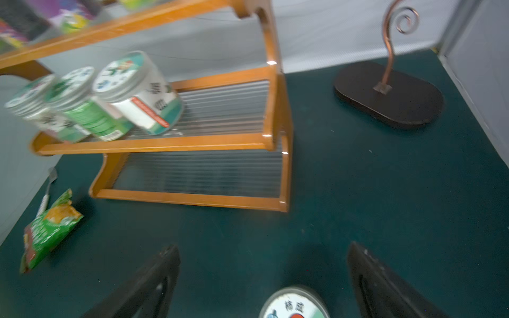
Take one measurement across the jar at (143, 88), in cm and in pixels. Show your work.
Physical span ≈ 7.7 cm
Endpoints: (124, 115), (158, 70)
Span in the image = √((158 - 124)² + (115 - 70)²) = 56 px
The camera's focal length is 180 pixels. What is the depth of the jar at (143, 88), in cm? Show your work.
Distance from the camera = focal length × physical span / span in the image = 180 × 7.7 / 56 = 24.8 cm
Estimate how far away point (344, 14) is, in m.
0.416
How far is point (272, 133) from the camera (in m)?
0.226
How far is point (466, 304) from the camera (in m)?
0.228
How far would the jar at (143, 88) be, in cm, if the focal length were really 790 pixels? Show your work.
Distance from the camera = focal length × physical span / span in the image = 790 × 7.7 / 56 = 108.6 cm
